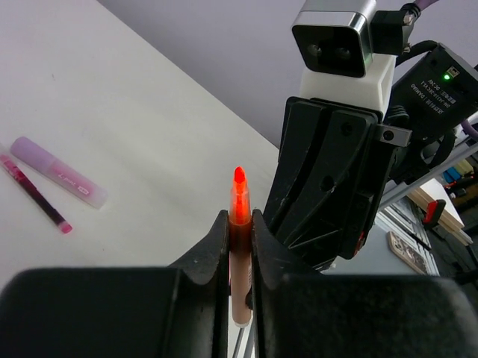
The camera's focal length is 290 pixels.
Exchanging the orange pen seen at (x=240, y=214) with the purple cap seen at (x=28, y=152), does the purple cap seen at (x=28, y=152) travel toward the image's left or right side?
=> Right.
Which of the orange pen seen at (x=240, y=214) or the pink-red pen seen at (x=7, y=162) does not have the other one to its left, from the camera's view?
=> The pink-red pen.
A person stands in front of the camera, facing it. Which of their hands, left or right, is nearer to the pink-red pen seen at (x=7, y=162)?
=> Right.
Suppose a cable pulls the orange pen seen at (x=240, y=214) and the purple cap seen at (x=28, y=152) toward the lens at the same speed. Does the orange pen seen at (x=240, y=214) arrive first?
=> Yes.
